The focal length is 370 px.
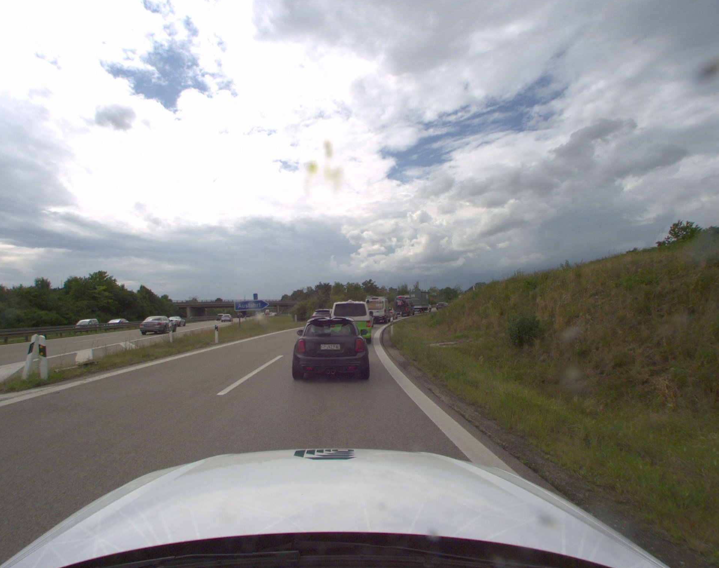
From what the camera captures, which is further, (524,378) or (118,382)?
(524,378)

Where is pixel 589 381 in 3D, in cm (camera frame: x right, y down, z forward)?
(477, 207, 818)

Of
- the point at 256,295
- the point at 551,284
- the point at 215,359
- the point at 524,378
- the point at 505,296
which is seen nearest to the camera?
the point at 524,378

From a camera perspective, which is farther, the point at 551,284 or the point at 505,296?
the point at 505,296

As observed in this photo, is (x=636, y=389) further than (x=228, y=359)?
No

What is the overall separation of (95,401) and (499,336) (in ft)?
43.6

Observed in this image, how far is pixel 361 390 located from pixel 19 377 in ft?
25.7

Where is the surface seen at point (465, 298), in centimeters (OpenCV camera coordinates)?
(882, 128, 3246)

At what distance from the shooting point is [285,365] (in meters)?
10.1

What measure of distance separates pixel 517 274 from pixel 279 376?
17.4 m

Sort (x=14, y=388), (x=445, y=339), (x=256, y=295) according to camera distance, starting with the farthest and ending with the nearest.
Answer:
(x=256, y=295), (x=445, y=339), (x=14, y=388)

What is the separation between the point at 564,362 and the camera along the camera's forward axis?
988 centimetres

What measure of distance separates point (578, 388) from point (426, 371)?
3.17 metres

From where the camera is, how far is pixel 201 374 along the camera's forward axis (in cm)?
863

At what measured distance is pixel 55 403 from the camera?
571 cm

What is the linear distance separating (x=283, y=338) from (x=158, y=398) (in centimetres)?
1384

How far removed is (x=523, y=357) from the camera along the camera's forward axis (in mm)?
11598

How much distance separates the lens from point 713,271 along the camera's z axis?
949 cm

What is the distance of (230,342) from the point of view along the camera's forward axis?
17472 millimetres

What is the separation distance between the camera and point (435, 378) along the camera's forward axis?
8.47 m

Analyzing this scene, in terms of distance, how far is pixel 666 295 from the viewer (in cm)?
998

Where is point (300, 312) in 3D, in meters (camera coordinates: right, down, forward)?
(-11.40, 5.34, 67.97)

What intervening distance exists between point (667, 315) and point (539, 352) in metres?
3.13
